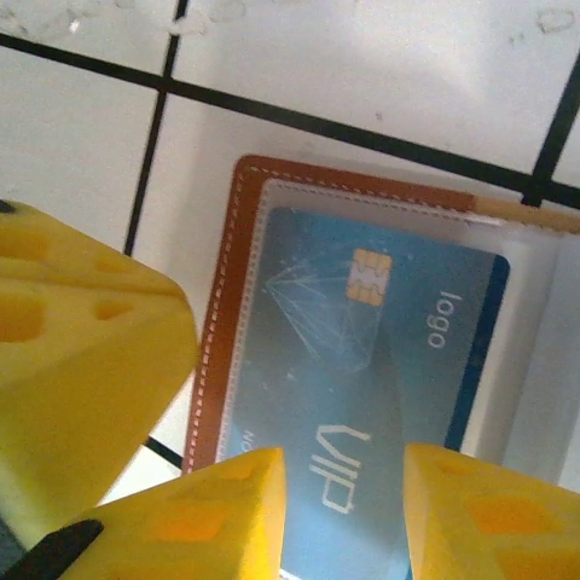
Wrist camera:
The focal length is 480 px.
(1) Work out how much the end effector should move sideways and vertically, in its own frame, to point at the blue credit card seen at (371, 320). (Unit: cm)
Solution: 0.6 cm to the right, 2.3 cm up.
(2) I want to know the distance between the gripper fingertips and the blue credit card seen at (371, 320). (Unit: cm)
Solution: 3.1 cm.
